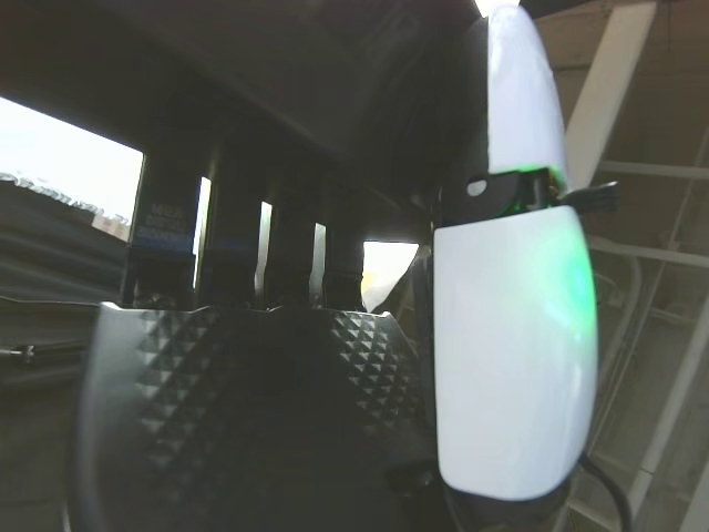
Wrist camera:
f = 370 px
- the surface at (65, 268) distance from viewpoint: 61 cm
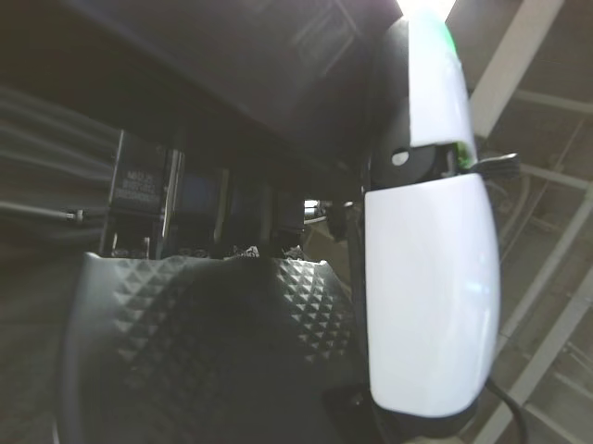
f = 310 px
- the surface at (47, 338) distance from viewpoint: 43 cm
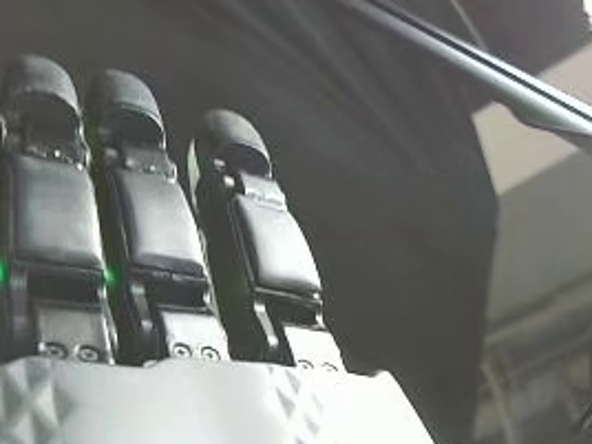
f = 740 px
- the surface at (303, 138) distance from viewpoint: 78 cm
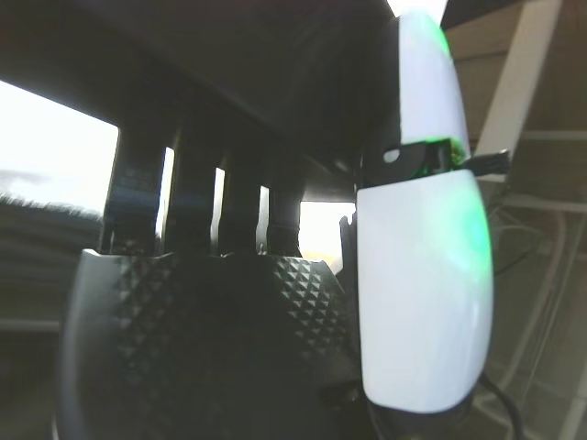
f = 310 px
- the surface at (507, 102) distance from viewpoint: 175 cm
